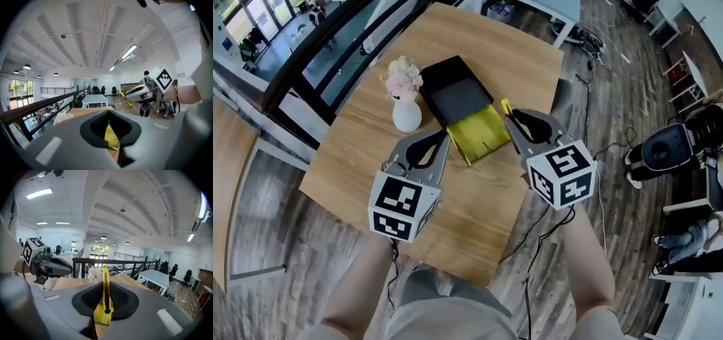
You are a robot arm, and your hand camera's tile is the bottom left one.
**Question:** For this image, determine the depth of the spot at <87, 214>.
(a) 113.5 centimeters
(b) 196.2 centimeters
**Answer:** a

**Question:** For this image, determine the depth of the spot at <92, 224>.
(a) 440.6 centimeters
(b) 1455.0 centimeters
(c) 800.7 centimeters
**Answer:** a

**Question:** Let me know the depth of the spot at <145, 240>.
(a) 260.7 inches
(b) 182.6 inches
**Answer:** b

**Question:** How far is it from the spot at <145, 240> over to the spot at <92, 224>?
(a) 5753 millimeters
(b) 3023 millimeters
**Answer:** a

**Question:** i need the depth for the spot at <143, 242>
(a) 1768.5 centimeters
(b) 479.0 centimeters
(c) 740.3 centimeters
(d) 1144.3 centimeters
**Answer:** b

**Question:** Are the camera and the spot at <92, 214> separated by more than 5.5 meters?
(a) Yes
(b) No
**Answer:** b

